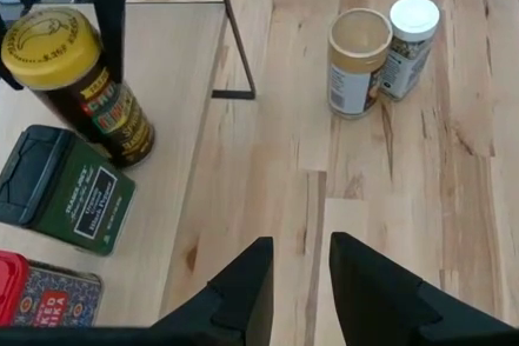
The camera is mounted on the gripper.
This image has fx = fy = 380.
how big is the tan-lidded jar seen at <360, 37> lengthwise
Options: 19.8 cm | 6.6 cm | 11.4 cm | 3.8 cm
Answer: 11.4 cm
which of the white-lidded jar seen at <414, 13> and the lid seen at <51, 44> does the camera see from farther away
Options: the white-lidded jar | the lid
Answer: the white-lidded jar
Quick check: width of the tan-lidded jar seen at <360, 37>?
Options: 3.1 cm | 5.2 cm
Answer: 5.2 cm
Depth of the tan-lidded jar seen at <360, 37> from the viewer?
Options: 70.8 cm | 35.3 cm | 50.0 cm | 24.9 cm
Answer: 35.3 cm
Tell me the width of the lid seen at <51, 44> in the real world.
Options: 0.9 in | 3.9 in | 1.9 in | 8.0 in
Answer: 1.9 in
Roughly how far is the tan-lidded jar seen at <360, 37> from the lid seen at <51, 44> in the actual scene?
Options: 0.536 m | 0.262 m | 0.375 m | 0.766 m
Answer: 0.262 m
